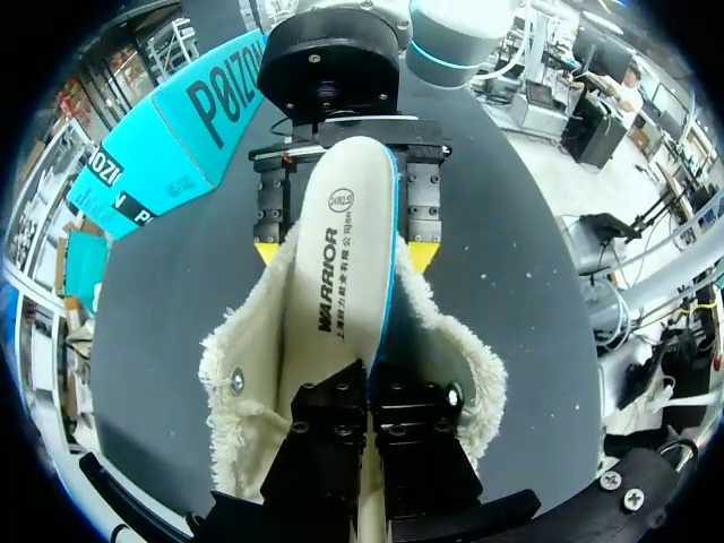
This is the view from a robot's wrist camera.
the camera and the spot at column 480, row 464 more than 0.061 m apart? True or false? True.
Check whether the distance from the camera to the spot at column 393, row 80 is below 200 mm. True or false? True.
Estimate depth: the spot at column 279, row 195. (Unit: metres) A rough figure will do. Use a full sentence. The spot at column 279, row 195 lies at roughly 0.14 m from the camera.
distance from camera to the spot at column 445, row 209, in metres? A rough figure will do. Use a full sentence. The spot at column 445, row 209 lies at roughly 0.19 m from the camera.
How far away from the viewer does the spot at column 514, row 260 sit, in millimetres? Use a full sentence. The spot at column 514, row 260 has a depth from the camera of 171 mm.
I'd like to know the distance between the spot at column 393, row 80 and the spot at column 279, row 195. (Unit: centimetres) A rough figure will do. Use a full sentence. The distance of the spot at column 393, row 80 from the spot at column 279, row 195 is about 10 cm.
